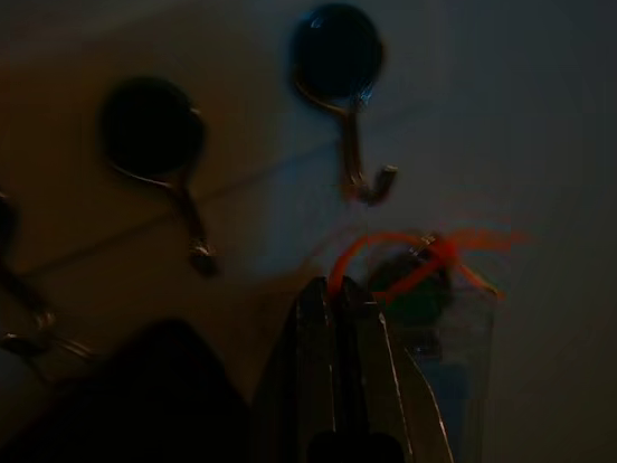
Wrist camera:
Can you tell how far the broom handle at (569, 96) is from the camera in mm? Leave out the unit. can't see any broom handle
How much distance separates the camera from the free hook at (352, 167) in mm? Leave out the unit. 119
